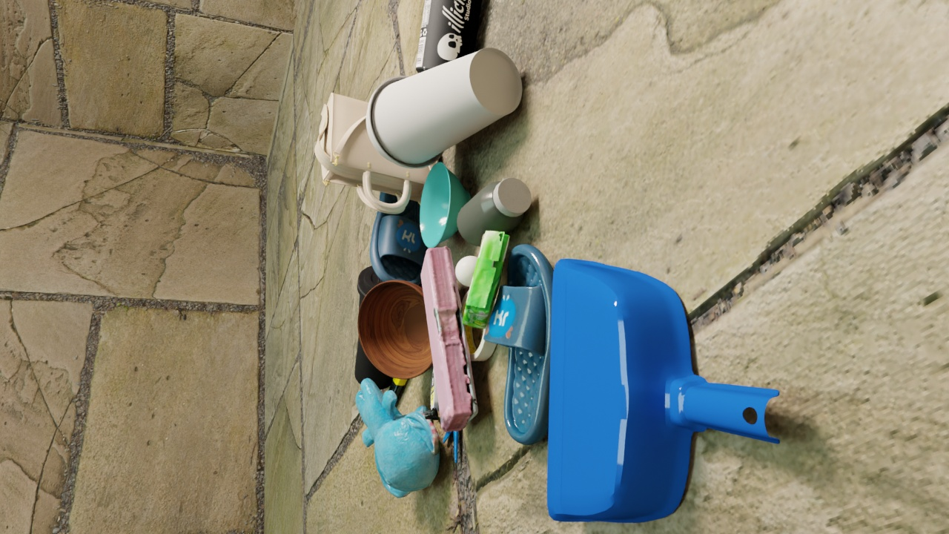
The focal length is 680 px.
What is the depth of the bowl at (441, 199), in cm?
96.6
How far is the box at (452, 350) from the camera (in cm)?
89.5
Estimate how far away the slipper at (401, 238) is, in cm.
109.0
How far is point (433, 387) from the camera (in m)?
0.962
